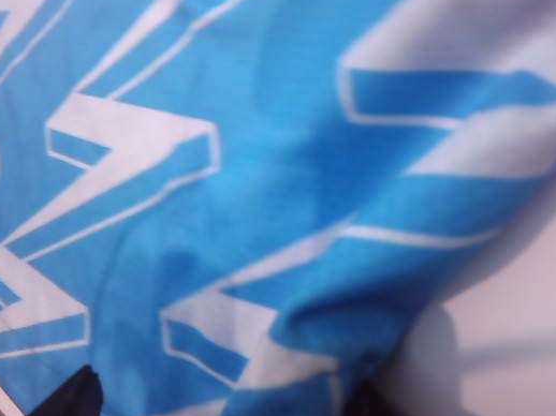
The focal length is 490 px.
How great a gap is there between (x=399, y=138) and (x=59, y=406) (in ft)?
0.24

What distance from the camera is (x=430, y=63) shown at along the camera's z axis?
0.267ft

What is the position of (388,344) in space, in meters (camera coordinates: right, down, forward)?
(0.020, 0.025, 0.091)

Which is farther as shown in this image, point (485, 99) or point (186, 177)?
point (186, 177)

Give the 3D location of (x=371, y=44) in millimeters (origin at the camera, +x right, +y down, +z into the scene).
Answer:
(17, -29, 86)

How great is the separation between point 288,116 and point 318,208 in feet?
0.07

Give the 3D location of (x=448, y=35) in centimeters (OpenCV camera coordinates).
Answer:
(2.8, -2.8, 7.9)

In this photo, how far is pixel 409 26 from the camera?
82 millimetres

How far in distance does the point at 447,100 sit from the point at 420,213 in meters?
0.02

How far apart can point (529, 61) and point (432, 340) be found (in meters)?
0.05

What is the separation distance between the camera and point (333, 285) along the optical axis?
0.09 metres

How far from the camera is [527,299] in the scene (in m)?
0.08

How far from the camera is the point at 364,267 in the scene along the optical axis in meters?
0.08

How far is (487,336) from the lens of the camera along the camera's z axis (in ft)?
0.28

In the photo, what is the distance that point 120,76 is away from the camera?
14.0 cm

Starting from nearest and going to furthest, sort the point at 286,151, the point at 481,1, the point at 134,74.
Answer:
1. the point at 481,1
2. the point at 286,151
3. the point at 134,74

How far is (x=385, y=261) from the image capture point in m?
0.08

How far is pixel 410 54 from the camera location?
8.3cm

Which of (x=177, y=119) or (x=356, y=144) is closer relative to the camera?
(x=356, y=144)

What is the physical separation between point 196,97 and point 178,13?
0.89 inches

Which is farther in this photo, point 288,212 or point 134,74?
point 134,74

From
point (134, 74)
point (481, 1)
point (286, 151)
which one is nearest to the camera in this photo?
point (481, 1)

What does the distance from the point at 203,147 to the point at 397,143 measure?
5.2 centimetres
